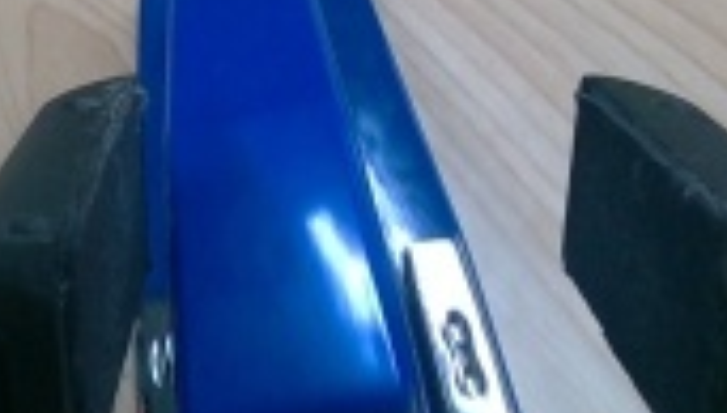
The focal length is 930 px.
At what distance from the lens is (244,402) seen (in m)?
0.092

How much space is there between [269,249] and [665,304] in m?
0.041

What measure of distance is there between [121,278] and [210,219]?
11mm

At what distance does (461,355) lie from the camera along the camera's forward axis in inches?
5.49

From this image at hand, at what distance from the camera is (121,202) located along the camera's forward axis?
8.6cm

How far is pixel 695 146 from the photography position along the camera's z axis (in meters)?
0.085

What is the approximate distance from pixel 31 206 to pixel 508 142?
12.0 cm

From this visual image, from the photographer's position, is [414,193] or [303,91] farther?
[414,193]

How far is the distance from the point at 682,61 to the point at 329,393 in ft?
0.413

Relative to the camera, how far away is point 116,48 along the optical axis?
0.201m

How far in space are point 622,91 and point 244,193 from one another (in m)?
0.043

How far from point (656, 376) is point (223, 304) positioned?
0.043m

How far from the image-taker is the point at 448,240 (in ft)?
0.492

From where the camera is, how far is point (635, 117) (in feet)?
0.297

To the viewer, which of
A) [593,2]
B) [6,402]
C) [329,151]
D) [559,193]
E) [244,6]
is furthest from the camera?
[593,2]

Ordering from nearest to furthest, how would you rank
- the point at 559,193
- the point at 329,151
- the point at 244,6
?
the point at 329,151
the point at 244,6
the point at 559,193

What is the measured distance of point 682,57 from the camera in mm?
188

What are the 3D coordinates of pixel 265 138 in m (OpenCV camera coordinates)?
(-0.012, -0.009, 0.114)

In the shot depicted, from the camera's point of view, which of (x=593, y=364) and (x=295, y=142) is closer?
(x=295, y=142)

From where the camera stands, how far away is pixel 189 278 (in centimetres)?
8.7

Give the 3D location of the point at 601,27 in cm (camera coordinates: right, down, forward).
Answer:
(4.9, -3.7, 19.4)

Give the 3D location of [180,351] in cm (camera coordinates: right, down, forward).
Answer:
(-1.7, 1.3, 8.5)

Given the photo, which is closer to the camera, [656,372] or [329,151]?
[656,372]
